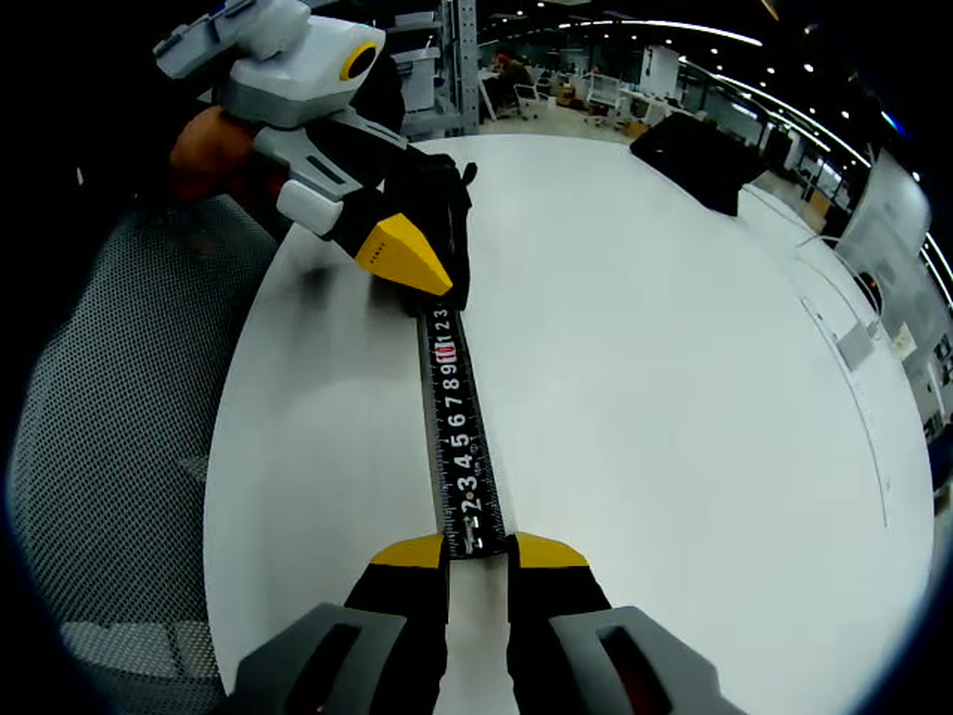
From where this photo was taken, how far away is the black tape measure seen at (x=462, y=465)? That's 12.0 cm.
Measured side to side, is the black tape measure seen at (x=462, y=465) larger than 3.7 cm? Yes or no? no
